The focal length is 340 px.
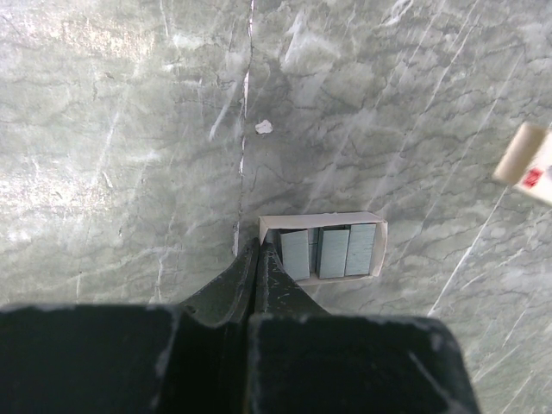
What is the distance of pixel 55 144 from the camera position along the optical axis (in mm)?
123

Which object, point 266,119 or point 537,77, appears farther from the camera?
point 537,77

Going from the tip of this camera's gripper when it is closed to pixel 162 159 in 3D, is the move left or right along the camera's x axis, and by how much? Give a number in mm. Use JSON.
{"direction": "left", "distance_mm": 39}

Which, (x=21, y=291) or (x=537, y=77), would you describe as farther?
(x=537, y=77)

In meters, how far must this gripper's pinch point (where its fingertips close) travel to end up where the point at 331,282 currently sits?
0.038

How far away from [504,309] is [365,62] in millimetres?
187

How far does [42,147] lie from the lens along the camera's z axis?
12.2 cm

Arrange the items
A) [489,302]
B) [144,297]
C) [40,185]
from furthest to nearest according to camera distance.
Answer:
1. [489,302]
2. [144,297]
3. [40,185]

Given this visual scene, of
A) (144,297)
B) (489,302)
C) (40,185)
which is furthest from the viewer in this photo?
(489,302)

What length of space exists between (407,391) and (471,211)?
0.182m

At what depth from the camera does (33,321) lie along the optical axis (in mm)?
33

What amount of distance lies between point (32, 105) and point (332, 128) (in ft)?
0.376

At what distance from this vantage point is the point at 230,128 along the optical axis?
0.137 m

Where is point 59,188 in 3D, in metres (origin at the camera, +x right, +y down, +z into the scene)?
(-0.082, -0.008, 0.128)

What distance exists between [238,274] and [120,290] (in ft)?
0.244

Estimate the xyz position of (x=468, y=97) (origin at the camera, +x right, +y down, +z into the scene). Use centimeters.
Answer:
(9.3, -5.3, 16.0)

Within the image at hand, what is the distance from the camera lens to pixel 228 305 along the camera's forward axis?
0.079m

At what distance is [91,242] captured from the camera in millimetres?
138

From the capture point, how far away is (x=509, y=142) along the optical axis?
0.175 m

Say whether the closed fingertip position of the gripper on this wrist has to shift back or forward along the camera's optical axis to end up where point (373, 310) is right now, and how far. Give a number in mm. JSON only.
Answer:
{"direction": "forward", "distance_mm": 40}

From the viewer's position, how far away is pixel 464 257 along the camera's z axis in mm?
194

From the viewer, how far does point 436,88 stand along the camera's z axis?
0.155 meters

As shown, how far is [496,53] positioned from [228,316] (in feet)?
0.562

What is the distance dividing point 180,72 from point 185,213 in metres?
0.056

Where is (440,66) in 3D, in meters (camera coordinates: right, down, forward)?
(0.075, -0.064, 0.151)

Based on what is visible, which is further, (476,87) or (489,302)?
(489,302)

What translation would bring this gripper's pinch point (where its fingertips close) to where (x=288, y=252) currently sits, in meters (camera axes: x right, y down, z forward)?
(0.012, 0.001, -0.003)
